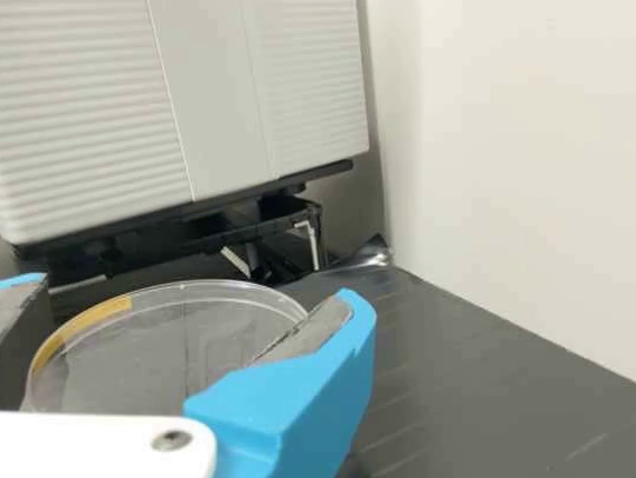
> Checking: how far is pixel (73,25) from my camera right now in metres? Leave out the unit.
0.342
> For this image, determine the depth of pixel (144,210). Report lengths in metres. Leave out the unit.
0.396
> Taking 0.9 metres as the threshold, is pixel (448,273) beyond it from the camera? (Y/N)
N
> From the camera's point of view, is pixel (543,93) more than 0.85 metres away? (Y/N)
N
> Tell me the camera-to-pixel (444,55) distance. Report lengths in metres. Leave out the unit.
0.415
